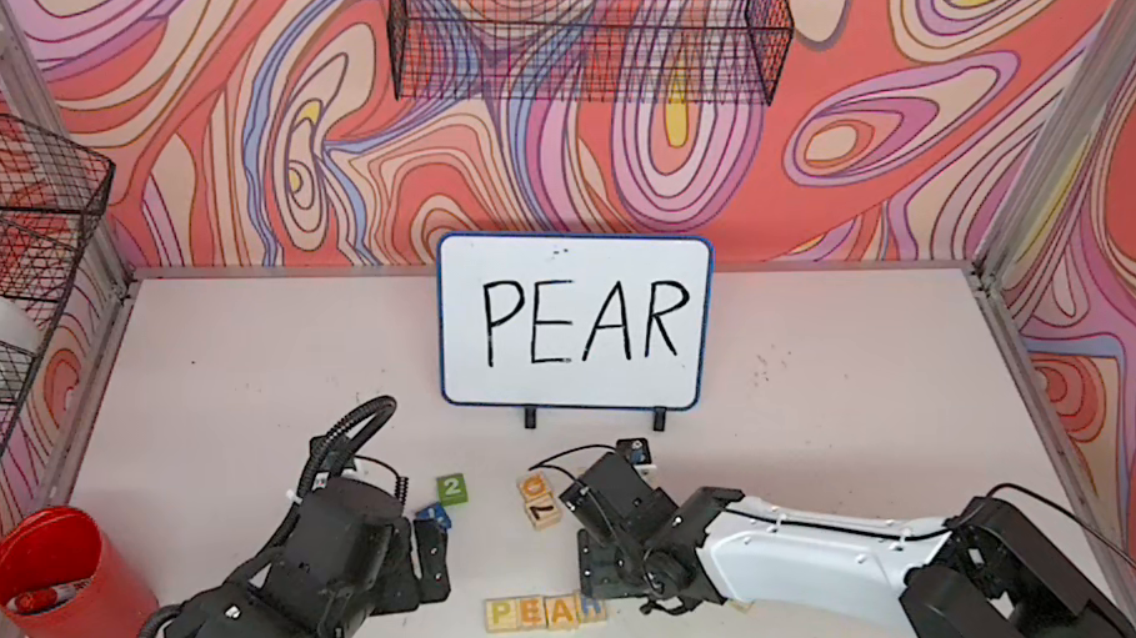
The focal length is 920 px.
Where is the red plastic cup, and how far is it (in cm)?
(68, 591), 84.7 cm
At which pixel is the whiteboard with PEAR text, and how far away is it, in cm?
(529, 320), 101.9 cm
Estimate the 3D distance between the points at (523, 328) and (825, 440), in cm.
37.1
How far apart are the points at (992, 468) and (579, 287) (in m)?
0.514
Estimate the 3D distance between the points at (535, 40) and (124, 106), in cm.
48.0
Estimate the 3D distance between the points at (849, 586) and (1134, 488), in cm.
64.0
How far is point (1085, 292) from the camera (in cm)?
107.7
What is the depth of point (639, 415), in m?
1.057
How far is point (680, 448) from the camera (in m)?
1.054
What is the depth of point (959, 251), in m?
1.273
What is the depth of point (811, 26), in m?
1.014
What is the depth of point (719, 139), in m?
1.125
